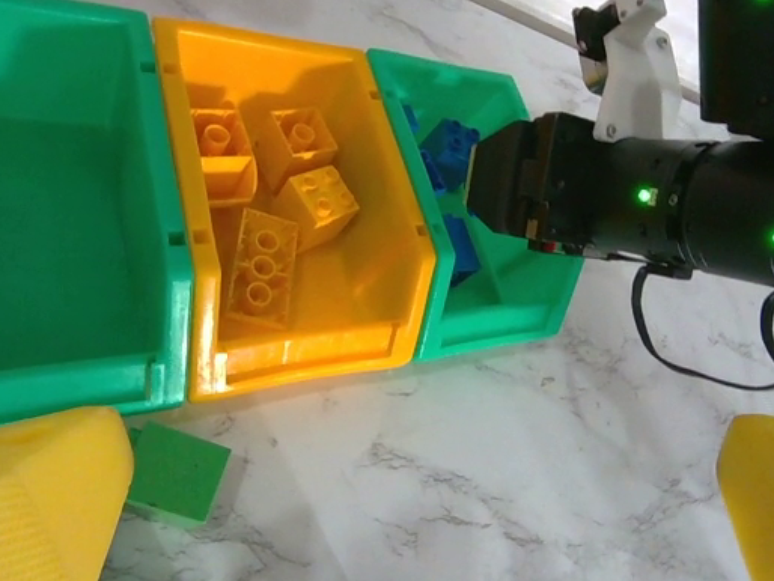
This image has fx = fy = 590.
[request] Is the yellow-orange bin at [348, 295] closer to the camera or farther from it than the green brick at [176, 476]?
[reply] farther
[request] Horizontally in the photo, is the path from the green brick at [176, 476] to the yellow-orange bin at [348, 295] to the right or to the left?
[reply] right
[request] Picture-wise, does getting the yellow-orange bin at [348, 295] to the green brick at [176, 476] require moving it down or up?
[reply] down
